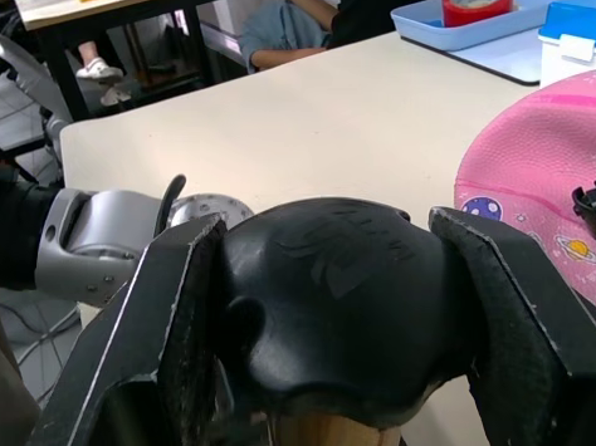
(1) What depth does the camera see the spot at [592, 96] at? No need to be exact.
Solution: 219 mm.
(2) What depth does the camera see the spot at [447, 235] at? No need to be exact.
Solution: 89 mm.
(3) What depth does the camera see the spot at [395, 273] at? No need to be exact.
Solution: 74 mm.
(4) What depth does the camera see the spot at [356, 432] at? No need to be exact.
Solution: 75 mm.
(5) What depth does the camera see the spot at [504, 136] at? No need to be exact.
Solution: 256 mm.
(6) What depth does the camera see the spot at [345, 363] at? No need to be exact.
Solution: 67 mm.
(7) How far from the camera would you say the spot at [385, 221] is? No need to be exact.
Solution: 84 mm.
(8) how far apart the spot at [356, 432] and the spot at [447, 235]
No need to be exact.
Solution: 37 mm.
